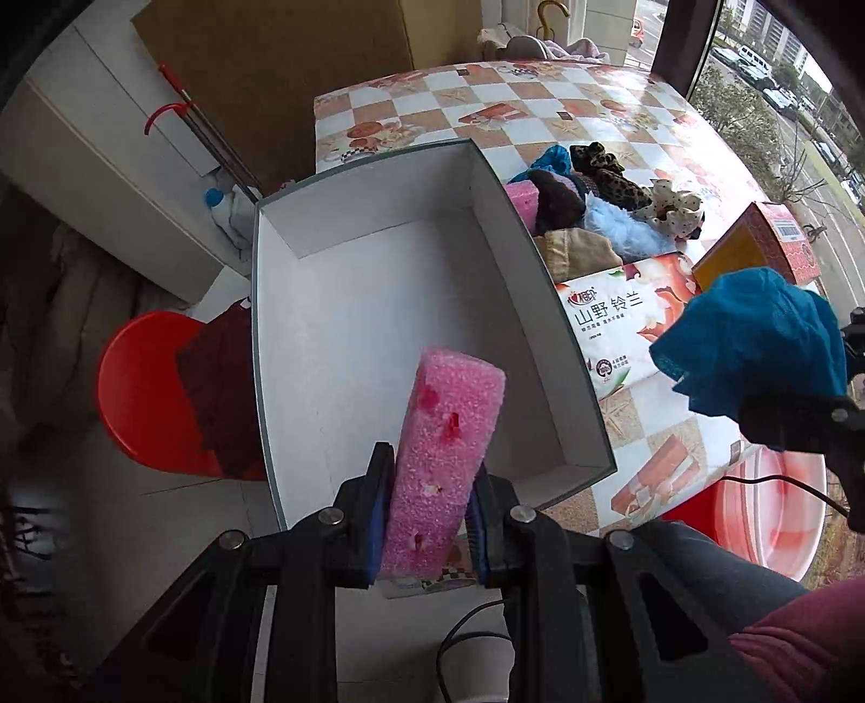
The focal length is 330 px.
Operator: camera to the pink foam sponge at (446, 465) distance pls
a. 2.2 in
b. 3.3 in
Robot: b
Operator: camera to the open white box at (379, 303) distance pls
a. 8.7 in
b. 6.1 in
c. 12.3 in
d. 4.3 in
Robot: c
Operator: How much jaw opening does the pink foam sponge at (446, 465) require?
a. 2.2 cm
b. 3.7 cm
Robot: a
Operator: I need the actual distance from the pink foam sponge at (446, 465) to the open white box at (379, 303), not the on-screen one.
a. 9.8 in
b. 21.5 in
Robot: a
